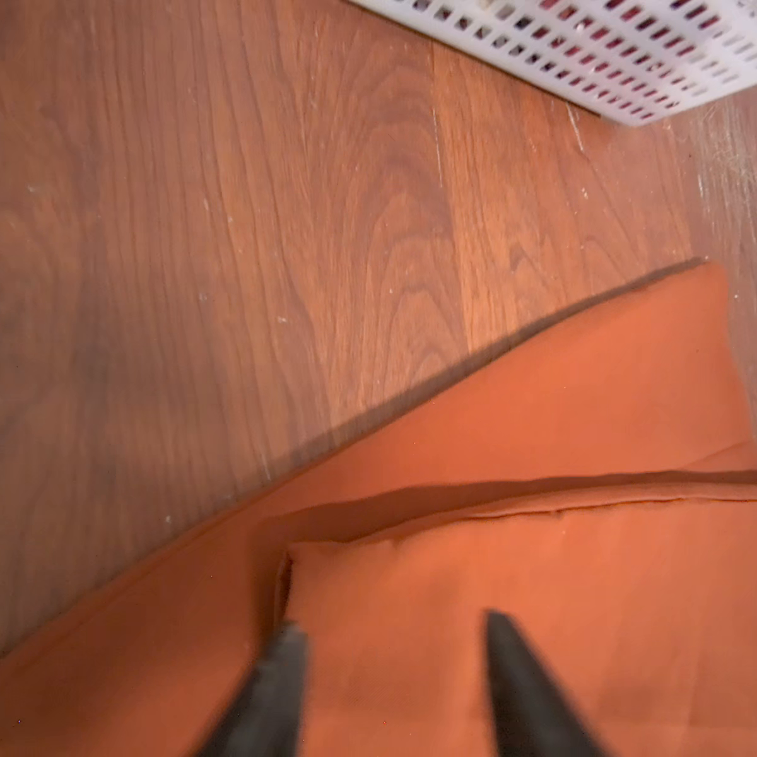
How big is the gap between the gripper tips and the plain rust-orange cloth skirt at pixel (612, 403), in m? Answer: 0.181 m
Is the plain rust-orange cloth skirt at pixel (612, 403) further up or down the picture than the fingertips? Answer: up
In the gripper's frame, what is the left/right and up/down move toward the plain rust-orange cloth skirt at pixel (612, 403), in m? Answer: 0.115 m right, 0.022 m down
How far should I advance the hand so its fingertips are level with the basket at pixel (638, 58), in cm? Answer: 18.0 cm
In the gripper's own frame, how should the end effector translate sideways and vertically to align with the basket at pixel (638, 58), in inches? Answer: 4.4 in right, 5.0 in up
